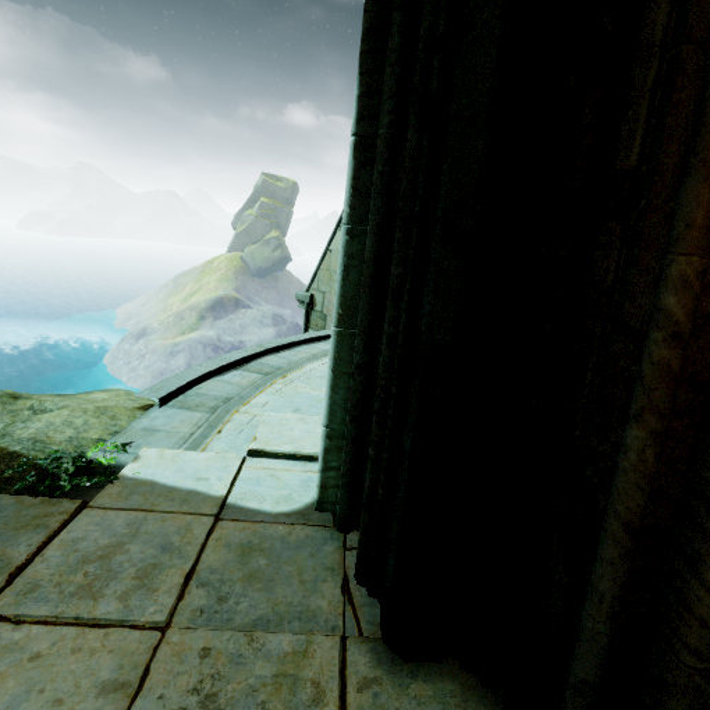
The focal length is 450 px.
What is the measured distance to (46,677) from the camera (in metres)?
1.90

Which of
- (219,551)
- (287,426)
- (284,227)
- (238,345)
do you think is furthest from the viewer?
(284,227)

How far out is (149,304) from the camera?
73.2 meters

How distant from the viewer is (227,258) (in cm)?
7034

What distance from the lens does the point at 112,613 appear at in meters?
2.17

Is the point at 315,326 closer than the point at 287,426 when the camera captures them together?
No

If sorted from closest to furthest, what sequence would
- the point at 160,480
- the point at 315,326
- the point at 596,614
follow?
the point at 596,614 < the point at 160,480 < the point at 315,326

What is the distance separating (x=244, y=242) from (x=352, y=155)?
244 feet

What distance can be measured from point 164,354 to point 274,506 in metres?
48.5

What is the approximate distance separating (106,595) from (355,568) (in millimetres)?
1212

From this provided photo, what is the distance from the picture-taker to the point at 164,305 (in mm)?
68575

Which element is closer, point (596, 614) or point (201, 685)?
point (596, 614)

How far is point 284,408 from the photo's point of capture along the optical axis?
4.74m

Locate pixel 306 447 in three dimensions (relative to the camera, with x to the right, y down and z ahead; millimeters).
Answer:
(-401, 747, 3802)

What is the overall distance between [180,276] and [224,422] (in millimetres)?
76411

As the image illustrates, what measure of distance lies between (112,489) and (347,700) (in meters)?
2.03

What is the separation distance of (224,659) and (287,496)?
4.15ft

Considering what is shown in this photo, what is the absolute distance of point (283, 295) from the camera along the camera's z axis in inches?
2790

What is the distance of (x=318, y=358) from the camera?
6729mm

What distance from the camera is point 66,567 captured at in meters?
2.40

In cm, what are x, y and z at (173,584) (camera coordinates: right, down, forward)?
(-91, 113, 236)

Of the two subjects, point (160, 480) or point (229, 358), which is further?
point (229, 358)

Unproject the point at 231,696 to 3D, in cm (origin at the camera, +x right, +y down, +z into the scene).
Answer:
(-47, 131, 186)
